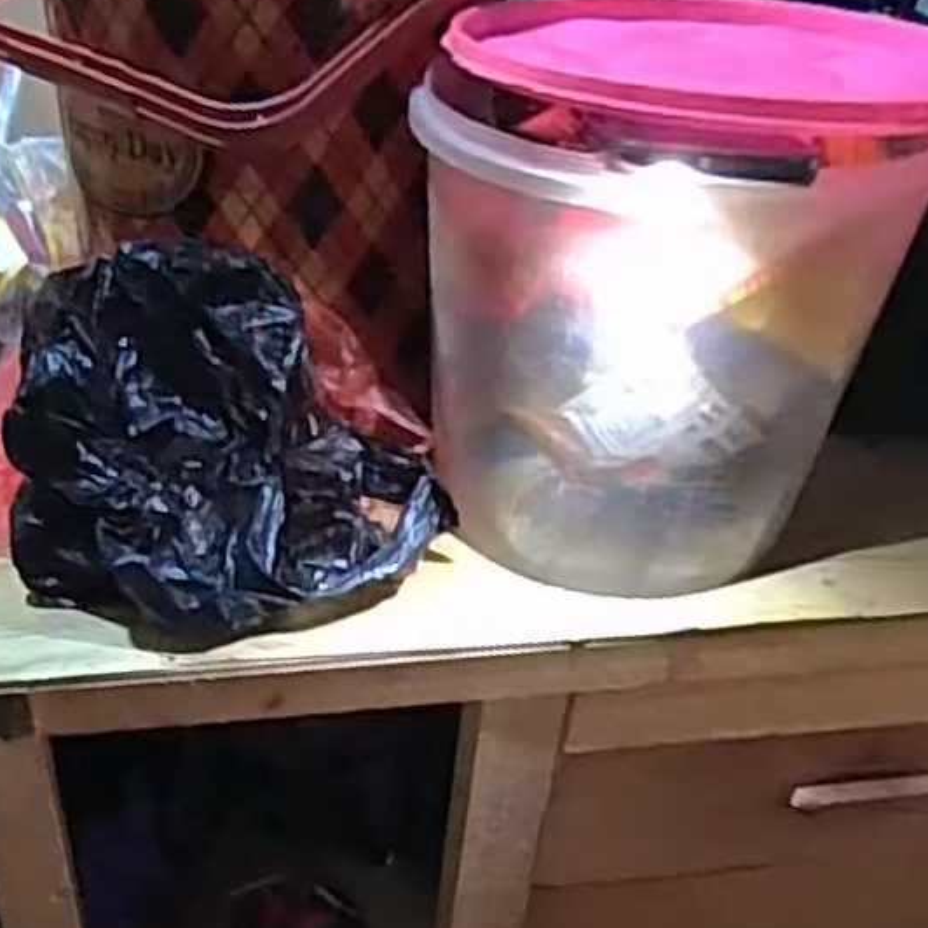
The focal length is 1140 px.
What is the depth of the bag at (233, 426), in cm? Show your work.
Endpoints: (10, 506), (444, 506)
True span ≈ 23.0 cm
Span in pixels = 444 - 10 = 434 px
Depth = focal length * true span / span in pixels = 1140 * 23.0 / 434 = 60.4 cm
